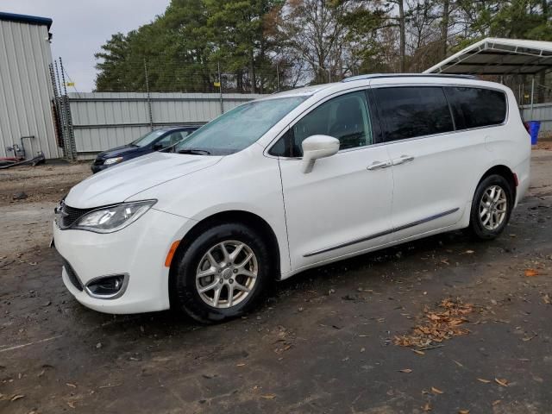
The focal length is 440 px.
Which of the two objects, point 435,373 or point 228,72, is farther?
point 228,72

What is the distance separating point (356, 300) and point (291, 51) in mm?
30681

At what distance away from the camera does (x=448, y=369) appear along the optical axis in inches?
99.0

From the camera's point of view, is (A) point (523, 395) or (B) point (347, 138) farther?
(B) point (347, 138)

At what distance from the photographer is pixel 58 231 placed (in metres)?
3.21

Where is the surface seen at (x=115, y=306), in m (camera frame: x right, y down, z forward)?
(-1.03, 0.64, 2.85)

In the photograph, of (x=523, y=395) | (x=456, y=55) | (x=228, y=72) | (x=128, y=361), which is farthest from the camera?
(x=228, y=72)

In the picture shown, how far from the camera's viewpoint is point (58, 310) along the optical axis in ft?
11.8

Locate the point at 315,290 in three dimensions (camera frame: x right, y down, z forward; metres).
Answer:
(0.33, 0.70, 3.75)

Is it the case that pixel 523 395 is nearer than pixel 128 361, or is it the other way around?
pixel 523 395

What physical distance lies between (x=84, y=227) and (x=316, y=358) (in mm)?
1714

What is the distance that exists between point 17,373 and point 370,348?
85.2 inches

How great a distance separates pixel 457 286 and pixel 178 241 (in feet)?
7.64

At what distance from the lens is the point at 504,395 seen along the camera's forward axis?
228cm

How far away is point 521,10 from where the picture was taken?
67.6 ft

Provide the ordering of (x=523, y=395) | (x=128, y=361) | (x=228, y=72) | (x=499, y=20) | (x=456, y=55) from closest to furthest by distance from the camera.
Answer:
(x=523, y=395) → (x=128, y=361) → (x=456, y=55) → (x=499, y=20) → (x=228, y=72)

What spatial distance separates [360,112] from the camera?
3.80 m

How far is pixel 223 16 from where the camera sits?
32.5m

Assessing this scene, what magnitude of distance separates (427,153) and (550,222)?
268 cm

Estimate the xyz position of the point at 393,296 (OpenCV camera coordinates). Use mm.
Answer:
(941, 713, 3555)

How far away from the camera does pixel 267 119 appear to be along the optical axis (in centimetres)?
362

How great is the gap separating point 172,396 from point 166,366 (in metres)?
0.32

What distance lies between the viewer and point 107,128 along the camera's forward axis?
1825cm
